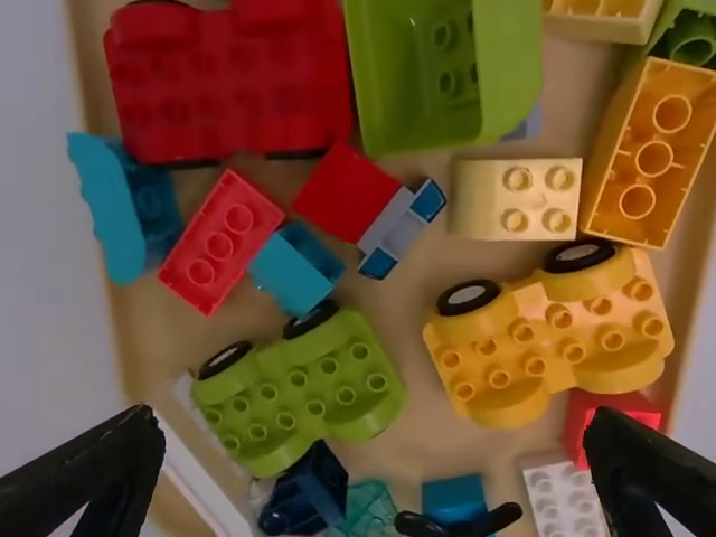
the pale yellow block seen at <516, 200> distance to camera ... 171 mm
distance the orange-yellow block seen at <651, 157> to the spot at <135, 238> ... 204 mm
3D distance between the pale yellow block seen at <516, 200> and the red brick seen at <222, 242> ... 128 mm
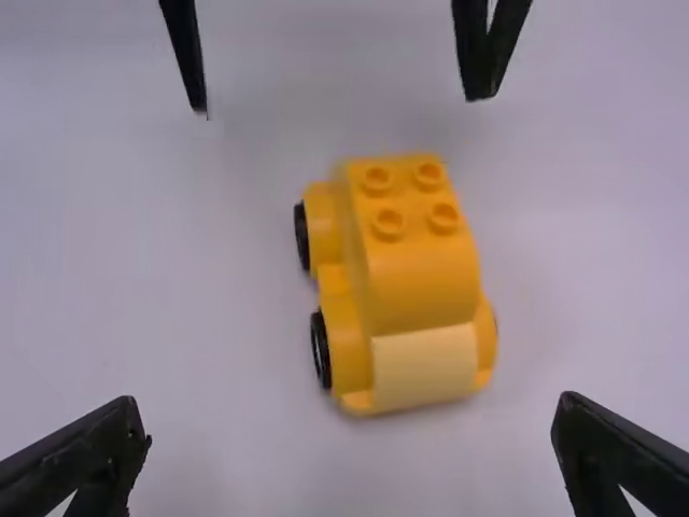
the car seen at <415, 275> distance to camera ... 122 mm
distance the spot at <182, 42> to the car seen at <415, 275> ... 93 mm
3D distance between the spot at <305, 381> and the spot at <575, 381> ... 104 mm
